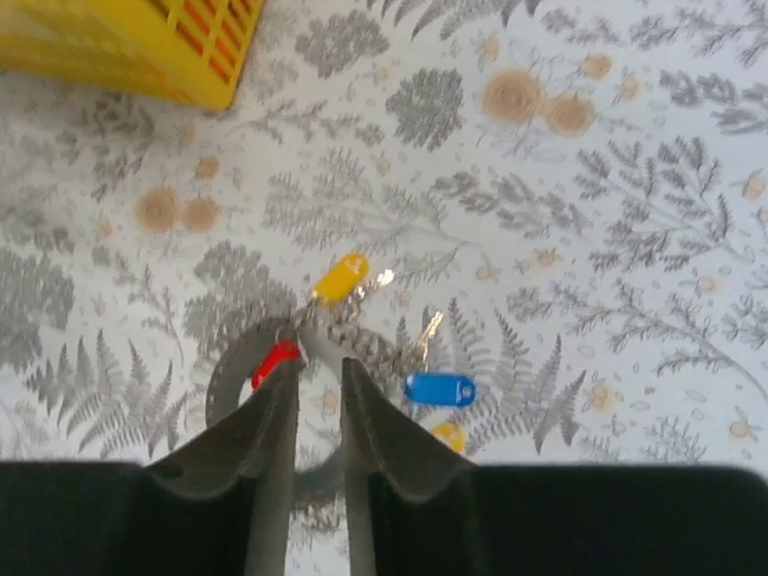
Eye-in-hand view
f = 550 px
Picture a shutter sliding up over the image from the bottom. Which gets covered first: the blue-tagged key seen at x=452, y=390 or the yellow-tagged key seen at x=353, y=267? the blue-tagged key
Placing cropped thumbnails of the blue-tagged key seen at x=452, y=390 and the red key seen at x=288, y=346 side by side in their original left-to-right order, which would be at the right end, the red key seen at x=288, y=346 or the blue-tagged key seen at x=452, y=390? the blue-tagged key
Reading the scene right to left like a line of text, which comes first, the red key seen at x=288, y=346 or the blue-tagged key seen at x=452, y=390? the blue-tagged key
